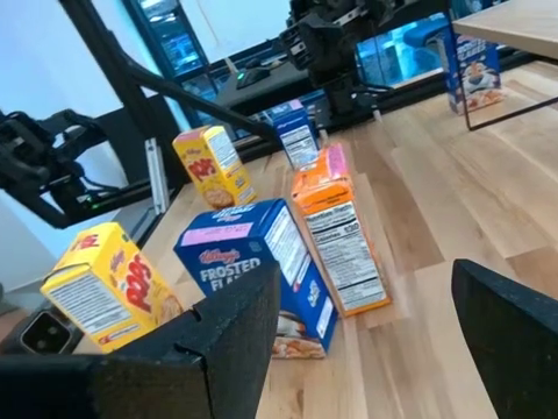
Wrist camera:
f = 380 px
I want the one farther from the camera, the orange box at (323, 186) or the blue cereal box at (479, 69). blue cereal box
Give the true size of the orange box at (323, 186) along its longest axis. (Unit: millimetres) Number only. 128
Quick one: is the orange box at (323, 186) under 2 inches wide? Yes
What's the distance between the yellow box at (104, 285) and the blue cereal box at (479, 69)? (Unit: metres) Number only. 0.547
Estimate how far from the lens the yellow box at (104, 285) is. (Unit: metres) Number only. 0.283
